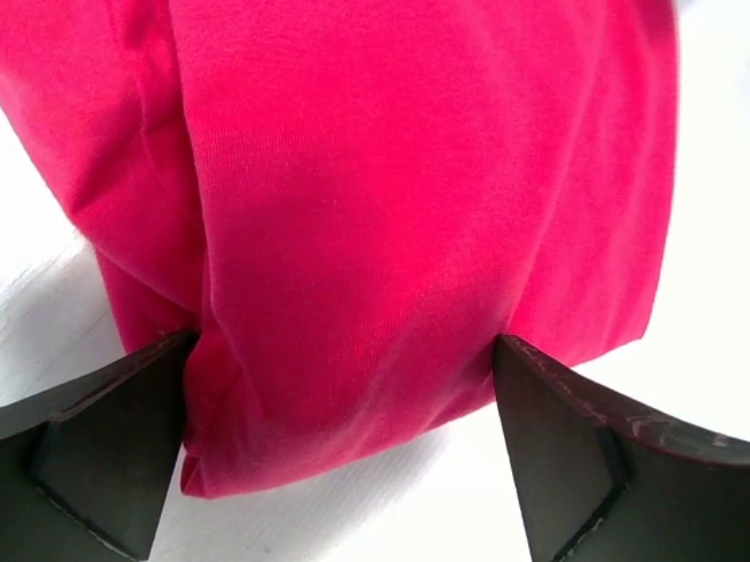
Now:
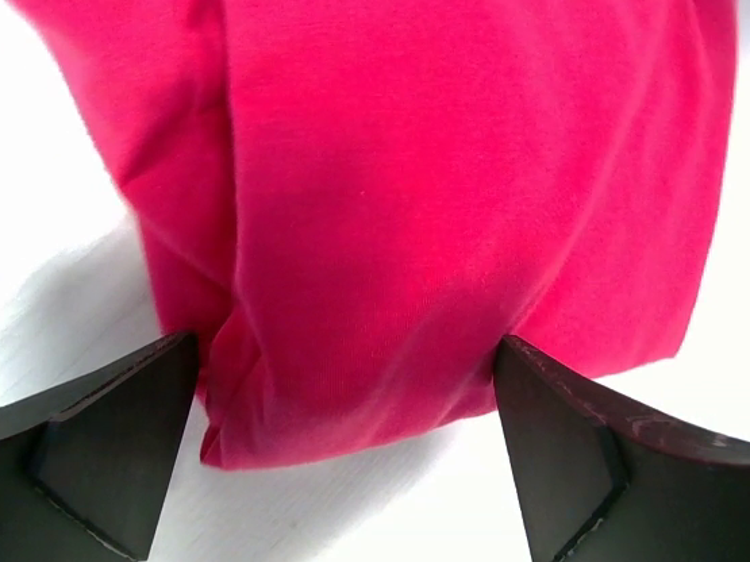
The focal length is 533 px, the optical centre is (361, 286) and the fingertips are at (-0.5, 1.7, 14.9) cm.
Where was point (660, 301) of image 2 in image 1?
[626, 286]
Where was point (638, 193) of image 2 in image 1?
[598, 180]
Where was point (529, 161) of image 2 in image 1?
[495, 156]
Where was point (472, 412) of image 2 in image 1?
[457, 415]
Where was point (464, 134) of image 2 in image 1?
[430, 134]
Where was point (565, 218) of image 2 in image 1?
[535, 209]
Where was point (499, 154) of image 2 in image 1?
[467, 152]
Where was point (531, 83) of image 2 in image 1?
[491, 79]
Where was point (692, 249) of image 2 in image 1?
[652, 232]
